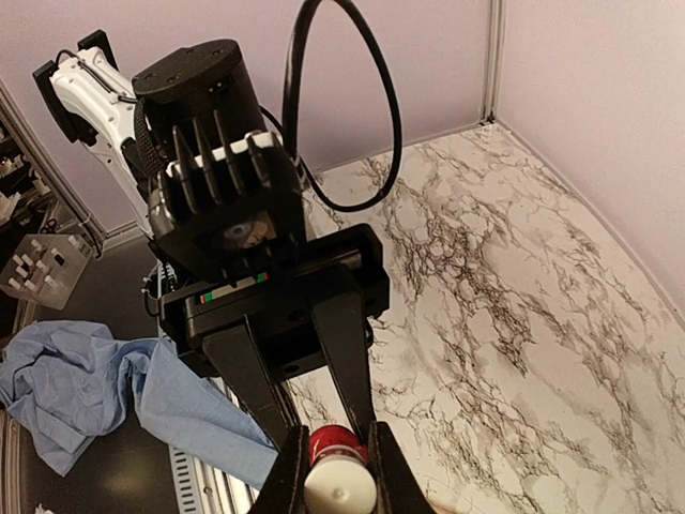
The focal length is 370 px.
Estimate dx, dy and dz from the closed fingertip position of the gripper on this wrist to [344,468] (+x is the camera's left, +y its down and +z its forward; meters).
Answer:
(-0.001, -0.007, -0.026)

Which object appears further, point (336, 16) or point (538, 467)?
point (336, 16)

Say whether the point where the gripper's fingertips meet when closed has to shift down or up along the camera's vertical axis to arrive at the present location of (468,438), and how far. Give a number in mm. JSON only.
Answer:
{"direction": "down", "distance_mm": 186}

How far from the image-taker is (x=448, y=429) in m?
0.427

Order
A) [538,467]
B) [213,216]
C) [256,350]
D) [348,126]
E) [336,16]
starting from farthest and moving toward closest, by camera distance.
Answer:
[348,126] > [336,16] > [538,467] > [256,350] > [213,216]

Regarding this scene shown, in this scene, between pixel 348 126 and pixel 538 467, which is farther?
pixel 348 126

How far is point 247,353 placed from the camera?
0.128m

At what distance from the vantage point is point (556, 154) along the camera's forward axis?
69.3cm

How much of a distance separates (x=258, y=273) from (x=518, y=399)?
0.445 m

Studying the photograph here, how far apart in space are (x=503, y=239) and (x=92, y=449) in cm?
79.0

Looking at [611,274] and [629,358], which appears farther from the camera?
[611,274]

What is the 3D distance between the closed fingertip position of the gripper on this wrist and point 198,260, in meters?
0.063

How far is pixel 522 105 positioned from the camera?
742 mm

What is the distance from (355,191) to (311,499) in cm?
69.4

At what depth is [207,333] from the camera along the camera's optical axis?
0.132m

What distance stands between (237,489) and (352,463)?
1.496ft

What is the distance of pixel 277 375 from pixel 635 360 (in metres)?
0.568

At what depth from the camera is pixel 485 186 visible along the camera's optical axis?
0.685 metres

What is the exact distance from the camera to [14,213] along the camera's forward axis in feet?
3.145

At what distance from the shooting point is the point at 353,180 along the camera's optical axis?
29.61 inches

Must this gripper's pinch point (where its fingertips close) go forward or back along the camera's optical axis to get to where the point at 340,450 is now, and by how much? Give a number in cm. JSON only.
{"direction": "back", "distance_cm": 1.8}

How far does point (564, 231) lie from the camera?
58.8cm

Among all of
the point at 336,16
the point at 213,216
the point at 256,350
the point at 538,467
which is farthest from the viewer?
the point at 336,16

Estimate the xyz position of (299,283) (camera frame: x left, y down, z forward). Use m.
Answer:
(0.013, 0.011, 0.144)

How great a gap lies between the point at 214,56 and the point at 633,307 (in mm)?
666

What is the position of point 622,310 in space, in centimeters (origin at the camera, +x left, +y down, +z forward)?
(-47.5, 9.2, 47.3)

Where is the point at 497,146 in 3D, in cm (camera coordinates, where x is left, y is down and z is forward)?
(-37.3, -24.5, 76.0)
